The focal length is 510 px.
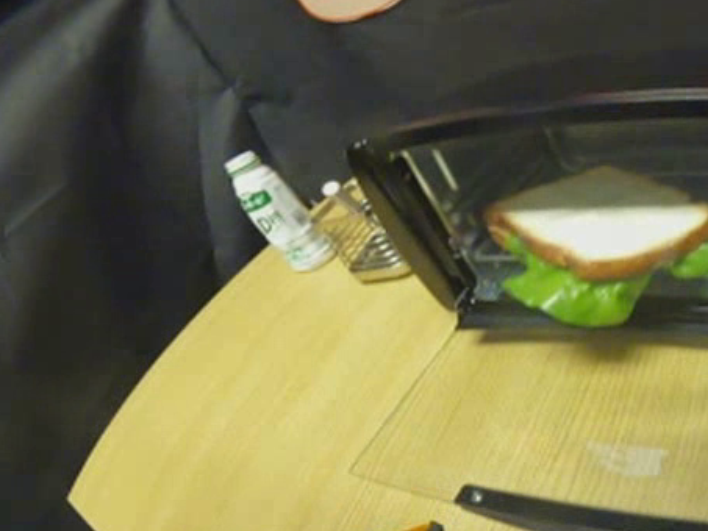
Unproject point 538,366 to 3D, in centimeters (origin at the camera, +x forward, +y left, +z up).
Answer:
(32.4, -12.4, -7.8)

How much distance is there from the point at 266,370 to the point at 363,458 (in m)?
0.215

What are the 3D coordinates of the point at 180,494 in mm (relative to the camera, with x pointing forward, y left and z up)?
(445, 195, -233)

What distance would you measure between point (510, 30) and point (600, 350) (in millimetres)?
630

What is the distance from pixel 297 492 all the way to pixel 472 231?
252 mm

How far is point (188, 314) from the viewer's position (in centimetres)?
133.4

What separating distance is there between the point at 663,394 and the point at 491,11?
2.301 ft

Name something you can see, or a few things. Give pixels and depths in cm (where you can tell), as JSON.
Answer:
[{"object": "clear container", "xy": [361, 231]}, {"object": "wooden table", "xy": [264, 400], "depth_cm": 48.0}, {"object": "white bottle", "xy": [272, 210], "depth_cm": 70.8}, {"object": "door handle", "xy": [577, 517], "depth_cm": 20.4}]

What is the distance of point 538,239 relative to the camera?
272 mm

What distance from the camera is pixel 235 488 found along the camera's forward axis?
39.9 centimetres

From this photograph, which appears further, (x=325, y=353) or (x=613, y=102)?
(x=325, y=353)

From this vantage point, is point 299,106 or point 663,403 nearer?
point 663,403

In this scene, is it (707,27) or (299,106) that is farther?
(299,106)

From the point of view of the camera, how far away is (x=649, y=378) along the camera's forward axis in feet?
0.865

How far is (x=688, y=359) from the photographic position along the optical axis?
257 mm

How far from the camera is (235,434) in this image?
1.509 feet

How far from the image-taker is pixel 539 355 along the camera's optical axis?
0.333 meters

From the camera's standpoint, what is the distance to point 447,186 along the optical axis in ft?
1.107
